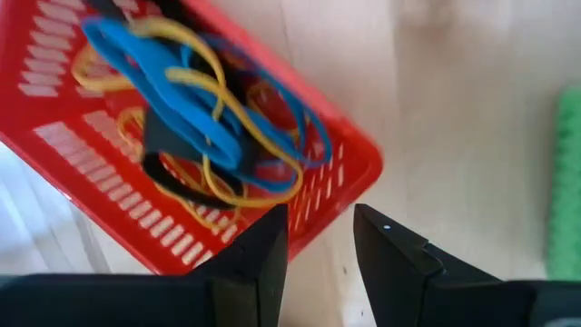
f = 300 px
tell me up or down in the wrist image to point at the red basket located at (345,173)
up
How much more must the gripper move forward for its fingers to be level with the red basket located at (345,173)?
0.008 m
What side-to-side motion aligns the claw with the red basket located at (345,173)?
right by 0.010 m
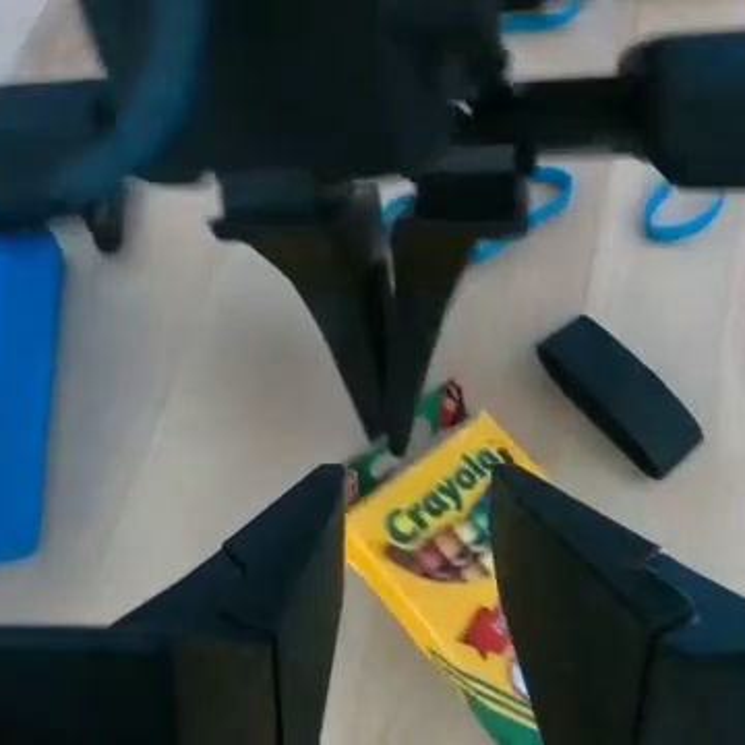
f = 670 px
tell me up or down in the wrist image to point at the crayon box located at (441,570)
down
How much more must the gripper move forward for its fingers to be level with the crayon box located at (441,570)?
0.046 m
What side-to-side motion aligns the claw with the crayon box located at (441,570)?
right by 0.012 m
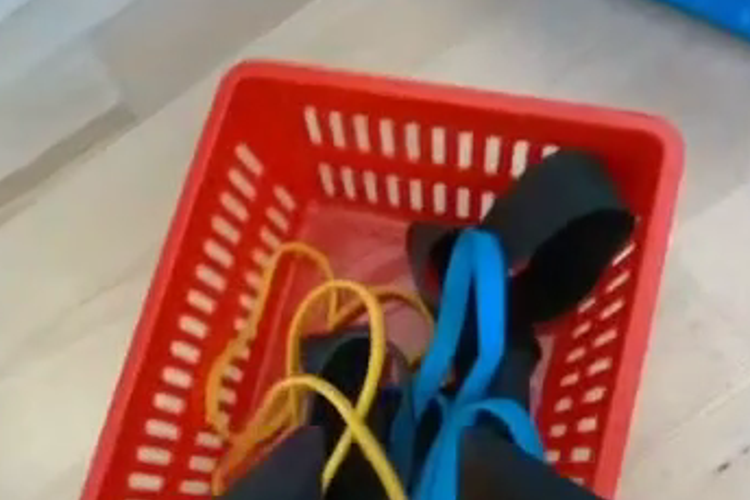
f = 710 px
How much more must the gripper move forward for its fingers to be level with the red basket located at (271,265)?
0.114 m
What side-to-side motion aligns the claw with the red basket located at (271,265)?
left by 0.026 m
